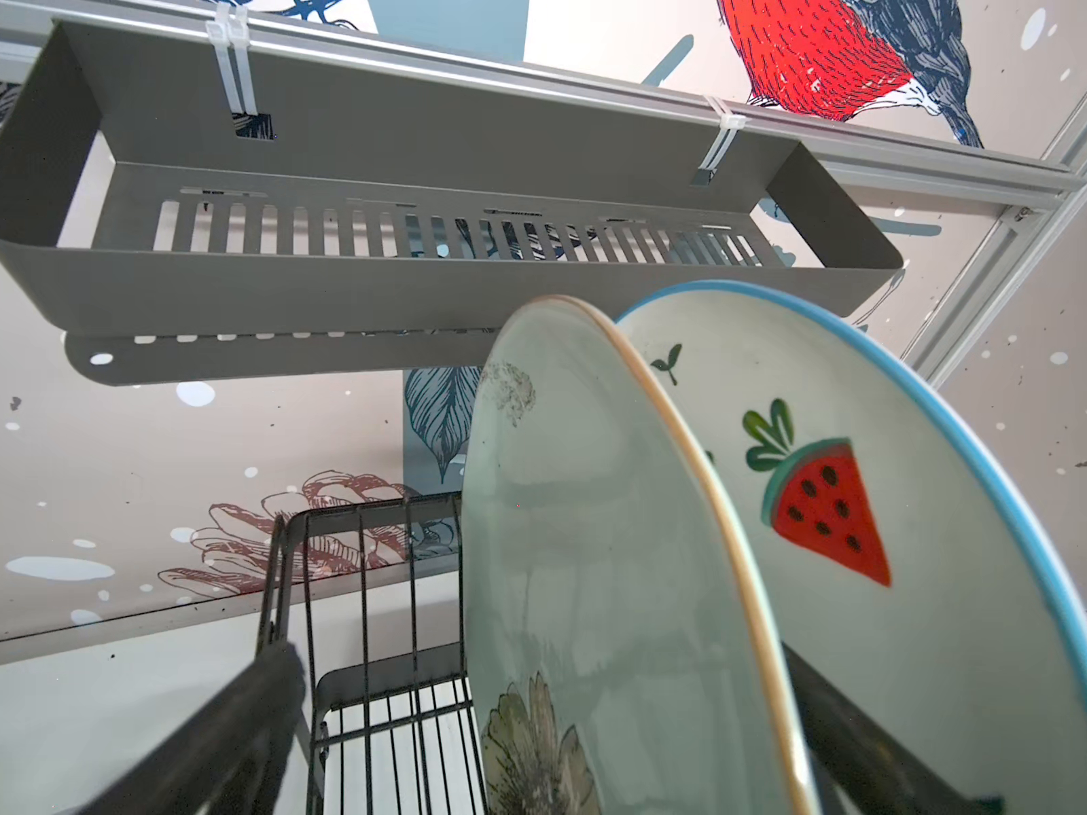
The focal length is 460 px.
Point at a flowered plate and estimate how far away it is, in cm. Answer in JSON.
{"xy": [916, 581], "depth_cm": 10.0}
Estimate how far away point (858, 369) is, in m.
0.105
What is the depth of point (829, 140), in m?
0.323
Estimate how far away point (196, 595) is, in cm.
44.1
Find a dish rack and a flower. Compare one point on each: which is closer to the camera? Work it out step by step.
Dish rack: at (346, 230), depth ≈ 23.9 cm
Flower: at (536, 771), depth ≈ 15.9 cm
Depths: 15.9 < 23.9
Closer: flower
